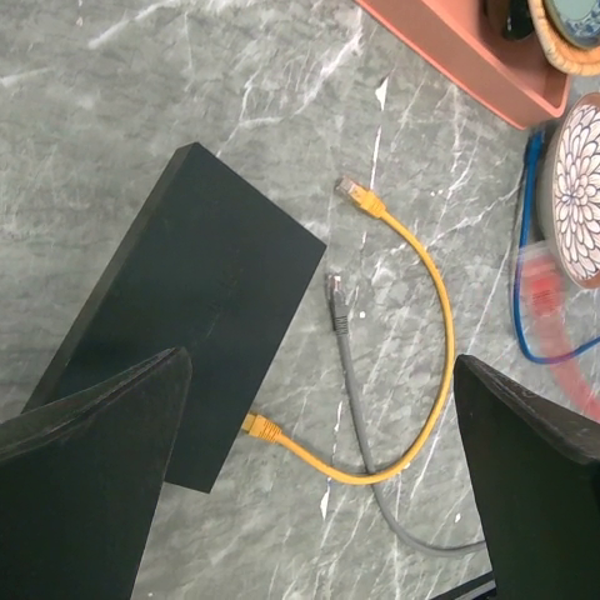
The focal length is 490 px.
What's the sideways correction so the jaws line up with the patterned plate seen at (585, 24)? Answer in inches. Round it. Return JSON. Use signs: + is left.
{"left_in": -8}

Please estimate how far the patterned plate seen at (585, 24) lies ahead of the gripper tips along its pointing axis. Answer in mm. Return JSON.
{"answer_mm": 362}

